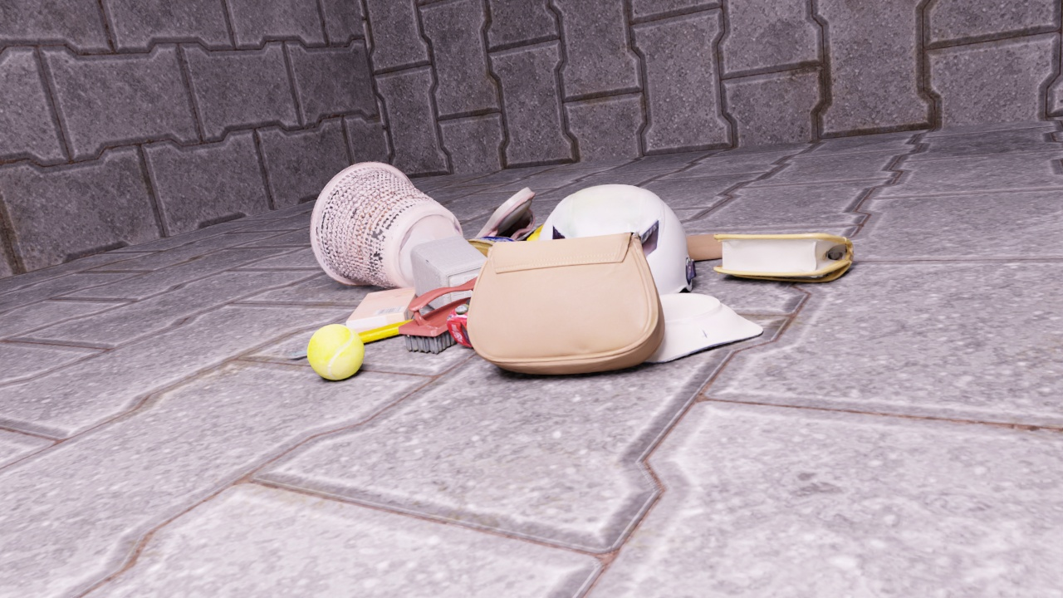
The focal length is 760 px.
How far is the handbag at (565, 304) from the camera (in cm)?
81.4
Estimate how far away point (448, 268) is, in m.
1.078
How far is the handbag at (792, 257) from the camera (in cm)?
105.9
